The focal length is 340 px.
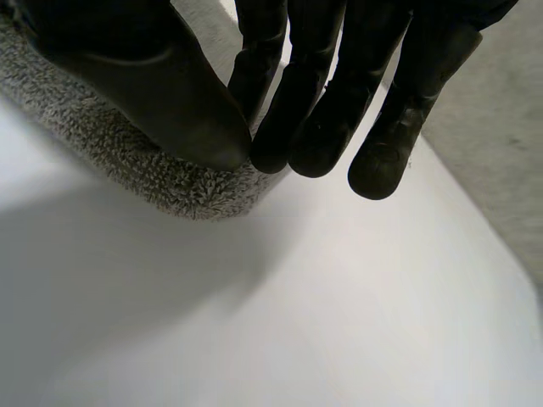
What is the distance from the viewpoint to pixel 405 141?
11.2 cm

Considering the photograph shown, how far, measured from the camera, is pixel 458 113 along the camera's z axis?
22.71 inches

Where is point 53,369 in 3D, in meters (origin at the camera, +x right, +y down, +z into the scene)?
(-0.073, 0.057, 0.112)

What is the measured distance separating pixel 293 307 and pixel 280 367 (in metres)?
0.03

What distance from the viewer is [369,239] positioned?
0.28 metres

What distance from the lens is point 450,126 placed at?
59.0cm

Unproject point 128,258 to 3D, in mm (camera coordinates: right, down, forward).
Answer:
(-61, 25, 145)

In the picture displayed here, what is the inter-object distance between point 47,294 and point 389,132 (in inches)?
5.23

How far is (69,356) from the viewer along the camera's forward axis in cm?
11.6

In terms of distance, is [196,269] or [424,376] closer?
[196,269]

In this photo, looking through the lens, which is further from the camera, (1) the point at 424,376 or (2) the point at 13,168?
(1) the point at 424,376

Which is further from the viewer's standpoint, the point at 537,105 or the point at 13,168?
the point at 537,105

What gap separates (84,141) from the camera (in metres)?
0.15

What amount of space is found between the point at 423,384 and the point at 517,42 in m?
0.53

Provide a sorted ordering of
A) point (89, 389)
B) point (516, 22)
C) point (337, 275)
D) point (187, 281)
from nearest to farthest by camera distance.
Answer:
point (89, 389) < point (187, 281) < point (337, 275) < point (516, 22)

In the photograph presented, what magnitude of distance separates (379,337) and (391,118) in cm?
16.8

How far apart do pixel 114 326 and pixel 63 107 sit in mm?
96

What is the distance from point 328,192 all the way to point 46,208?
196 mm

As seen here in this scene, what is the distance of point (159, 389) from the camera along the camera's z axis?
12.8 centimetres

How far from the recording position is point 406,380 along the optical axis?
22.3cm

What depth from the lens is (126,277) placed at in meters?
0.14

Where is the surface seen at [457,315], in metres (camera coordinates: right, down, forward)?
(0.183, 0.111, 0.320)

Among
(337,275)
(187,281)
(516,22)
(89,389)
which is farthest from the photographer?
(516,22)
